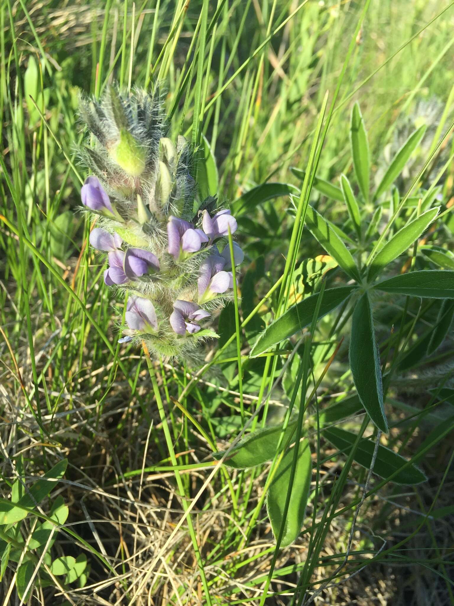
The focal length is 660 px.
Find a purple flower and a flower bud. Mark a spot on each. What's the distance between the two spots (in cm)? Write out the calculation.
Purple flower: pixel (213, 278), depth ~ 19.0 cm
Flower bud: pixel (129, 154), depth ~ 17.2 cm
Difference in the image plane ~ 3.8 cm
Depth difference = 19.0 - 17.2 = 1.8 cm
Total distance = sqrt(difference in the image plane**2 + depth difference**2) = sqrt(3.8**2 + 1.8**2) = 4.2 cm
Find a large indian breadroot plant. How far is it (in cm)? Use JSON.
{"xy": [155, 224], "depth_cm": 17.9}
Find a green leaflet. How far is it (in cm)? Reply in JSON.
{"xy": [366, 363], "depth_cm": 19.6}
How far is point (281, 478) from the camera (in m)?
0.204
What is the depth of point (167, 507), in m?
0.245
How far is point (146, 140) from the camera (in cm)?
17.5
